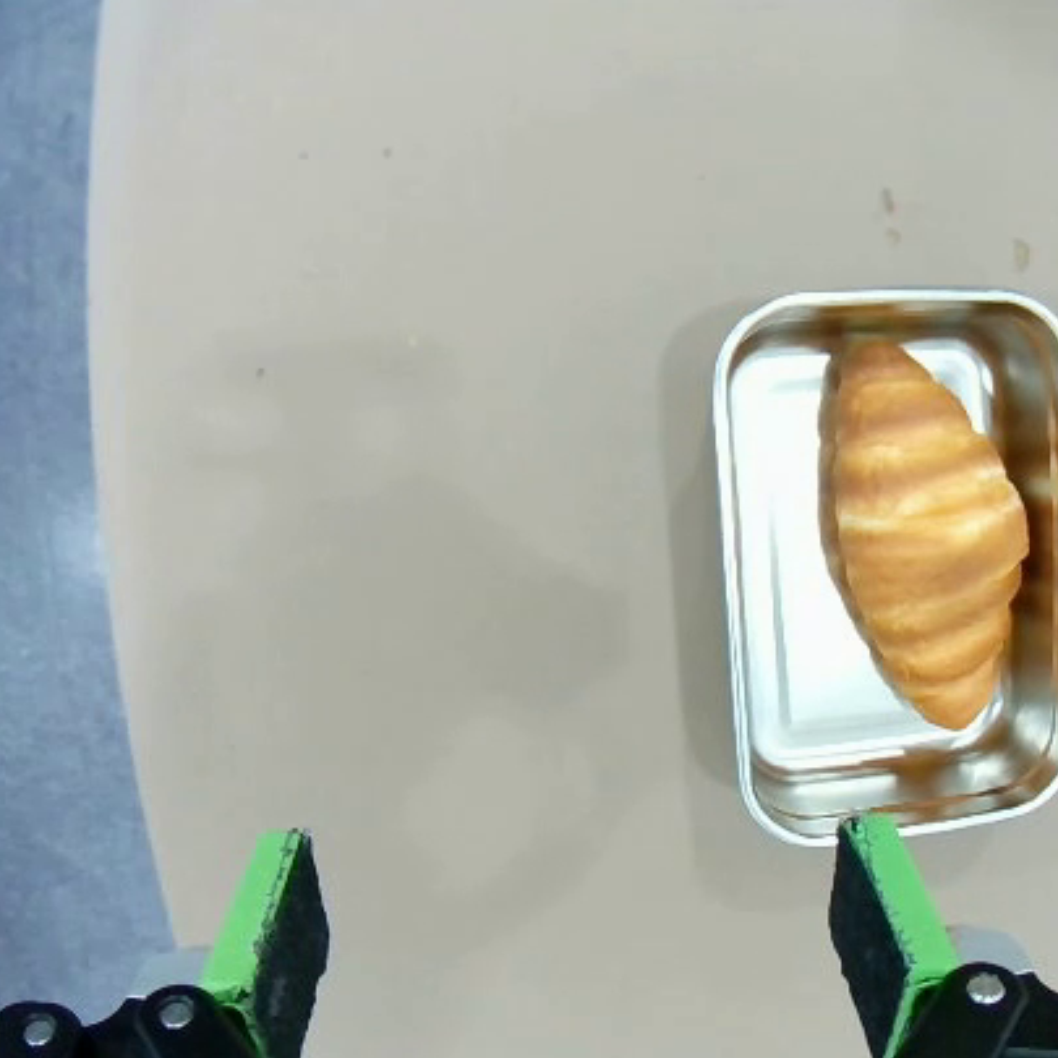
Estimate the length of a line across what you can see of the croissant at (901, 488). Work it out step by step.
Actual size ≈ 13.6 cm
Edges: (834, 355), (997, 680)
Size in the image = √((997 − 834)² + (680 − 355)²) = 364 px
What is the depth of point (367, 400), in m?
0.343
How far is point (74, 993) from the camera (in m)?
1.391
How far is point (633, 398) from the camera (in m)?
0.344
